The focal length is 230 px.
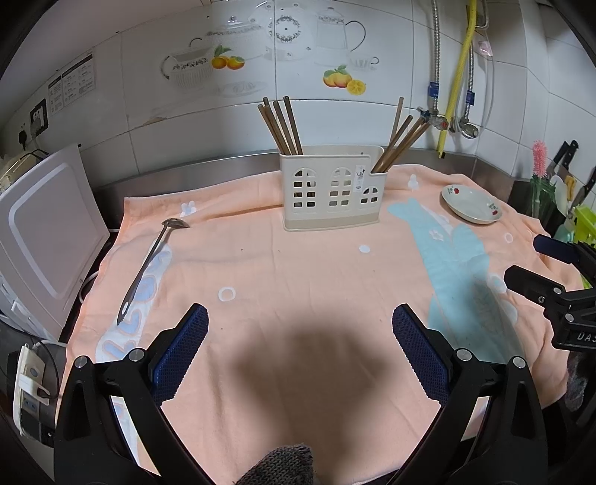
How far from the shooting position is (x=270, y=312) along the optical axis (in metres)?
0.284

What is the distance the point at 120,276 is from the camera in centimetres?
30.4

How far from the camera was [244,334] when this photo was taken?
0.257 m

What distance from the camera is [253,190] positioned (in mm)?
464

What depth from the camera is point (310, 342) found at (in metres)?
0.250

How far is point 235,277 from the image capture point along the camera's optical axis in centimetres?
33.3

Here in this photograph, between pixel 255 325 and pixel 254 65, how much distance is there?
46.1 centimetres

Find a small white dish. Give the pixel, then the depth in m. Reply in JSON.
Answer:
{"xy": [471, 203], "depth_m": 0.503}

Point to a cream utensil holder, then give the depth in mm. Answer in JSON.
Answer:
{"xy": [332, 187], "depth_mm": 381}

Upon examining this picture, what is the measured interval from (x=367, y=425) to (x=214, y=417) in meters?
0.156

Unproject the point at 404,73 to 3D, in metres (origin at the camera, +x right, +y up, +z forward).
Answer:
(0.252, 0.403, 0.399)

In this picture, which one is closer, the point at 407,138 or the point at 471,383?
the point at 471,383

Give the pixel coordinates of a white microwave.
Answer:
(41, 231)

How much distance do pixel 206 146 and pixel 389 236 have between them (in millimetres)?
417

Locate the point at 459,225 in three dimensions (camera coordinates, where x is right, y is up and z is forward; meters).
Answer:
(0.373, 0.037, 0.443)

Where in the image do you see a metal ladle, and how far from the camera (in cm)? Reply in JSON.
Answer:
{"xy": [138, 279], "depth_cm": 30.4}

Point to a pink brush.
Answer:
(538, 159)

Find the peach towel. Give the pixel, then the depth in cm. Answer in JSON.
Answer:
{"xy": [298, 269], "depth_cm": 34.8}

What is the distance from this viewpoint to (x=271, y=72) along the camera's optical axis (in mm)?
367

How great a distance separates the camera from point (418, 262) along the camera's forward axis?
354mm

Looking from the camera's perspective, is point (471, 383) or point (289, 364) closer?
point (471, 383)

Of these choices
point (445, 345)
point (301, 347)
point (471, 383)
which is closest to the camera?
point (471, 383)

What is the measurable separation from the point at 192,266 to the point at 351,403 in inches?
11.56
